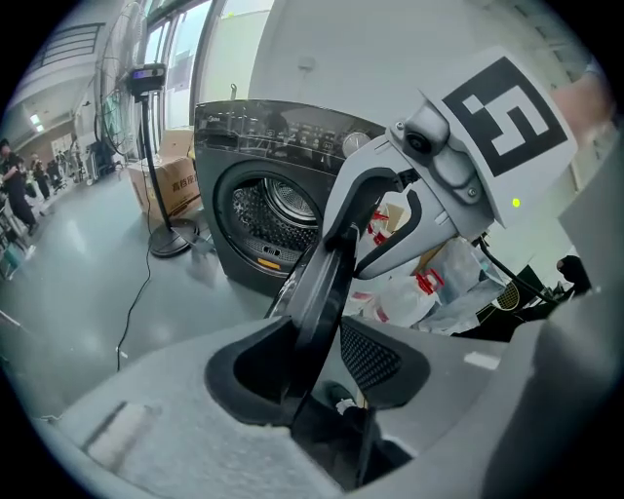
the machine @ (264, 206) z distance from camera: 62 cm
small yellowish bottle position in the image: no small yellowish bottle in this image
